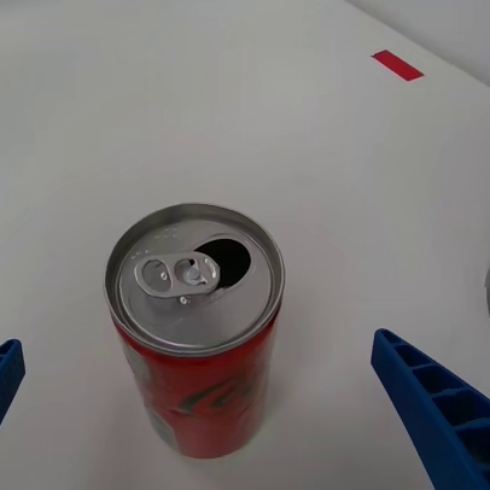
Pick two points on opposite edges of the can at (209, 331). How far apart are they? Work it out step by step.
Actual size ≈ 4.6 cm
Edges: (113, 316), (271, 342)
Apparent size = √((271 - 113)² + (342 - 316)²) = 160 px
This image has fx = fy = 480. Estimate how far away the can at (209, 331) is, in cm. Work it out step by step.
Distance = focal length · actual size / apparent size = 480 · 4.6 / 160 = 13.8 cm
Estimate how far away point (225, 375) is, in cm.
13.2
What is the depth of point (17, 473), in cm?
19.7
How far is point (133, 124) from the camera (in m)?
0.351
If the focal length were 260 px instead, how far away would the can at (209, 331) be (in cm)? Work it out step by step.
Distance = focal length · actual size / apparent size = 260 · 4.6 / 160 = 7.5 cm
